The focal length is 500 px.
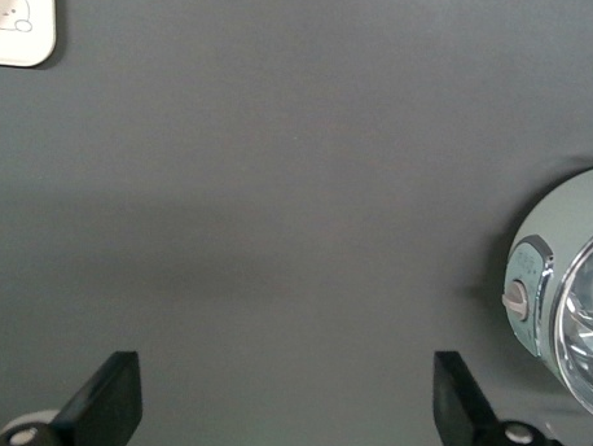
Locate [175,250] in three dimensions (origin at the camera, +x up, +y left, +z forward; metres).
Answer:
(-0.032, 0.141, 0.593)

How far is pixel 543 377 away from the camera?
0.617m

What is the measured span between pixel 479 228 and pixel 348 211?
0.150m

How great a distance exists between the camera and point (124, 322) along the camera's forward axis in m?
0.625

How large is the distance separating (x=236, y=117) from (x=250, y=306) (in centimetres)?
22.5

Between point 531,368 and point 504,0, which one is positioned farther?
point 531,368

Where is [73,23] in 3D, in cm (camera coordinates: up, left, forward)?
(21.1, 23.7, 52.4)

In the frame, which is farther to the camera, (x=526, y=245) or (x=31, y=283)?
(x=31, y=283)

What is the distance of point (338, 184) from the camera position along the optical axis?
559mm

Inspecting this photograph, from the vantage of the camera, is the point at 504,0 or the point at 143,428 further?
the point at 143,428

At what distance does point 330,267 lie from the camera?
23.20 inches

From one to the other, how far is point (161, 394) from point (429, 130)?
46.3 centimetres

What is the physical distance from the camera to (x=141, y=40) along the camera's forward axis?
20.66 inches

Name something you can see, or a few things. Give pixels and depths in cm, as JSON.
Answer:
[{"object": "tray", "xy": [29, 22], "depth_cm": 52.5}]

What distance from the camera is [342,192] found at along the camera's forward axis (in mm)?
562

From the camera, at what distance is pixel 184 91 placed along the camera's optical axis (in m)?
0.538

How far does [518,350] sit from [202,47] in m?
0.509

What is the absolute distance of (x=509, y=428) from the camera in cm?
11.0
